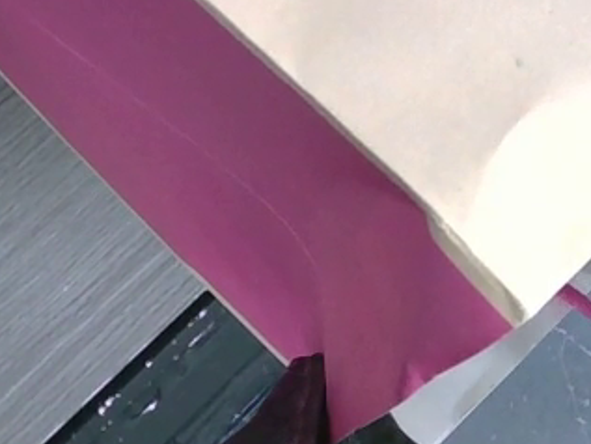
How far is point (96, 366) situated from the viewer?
1.158ft

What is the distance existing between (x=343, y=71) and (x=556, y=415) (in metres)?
0.512

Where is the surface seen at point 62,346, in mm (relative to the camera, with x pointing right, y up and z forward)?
(-98, -53, 342)

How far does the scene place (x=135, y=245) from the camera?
0.350m

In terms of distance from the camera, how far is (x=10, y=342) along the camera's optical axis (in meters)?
0.330

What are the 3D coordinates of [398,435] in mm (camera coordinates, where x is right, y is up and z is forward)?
(13, -27, 99)

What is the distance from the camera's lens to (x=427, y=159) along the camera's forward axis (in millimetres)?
92

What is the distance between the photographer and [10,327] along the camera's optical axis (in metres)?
0.329

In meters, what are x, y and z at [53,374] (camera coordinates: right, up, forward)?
(-0.102, -0.065, 0.343)

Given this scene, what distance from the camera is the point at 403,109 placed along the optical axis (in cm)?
9.3

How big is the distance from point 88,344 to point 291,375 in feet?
0.787

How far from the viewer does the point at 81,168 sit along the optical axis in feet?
1.083

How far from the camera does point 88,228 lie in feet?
1.104

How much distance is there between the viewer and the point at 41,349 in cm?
33.8
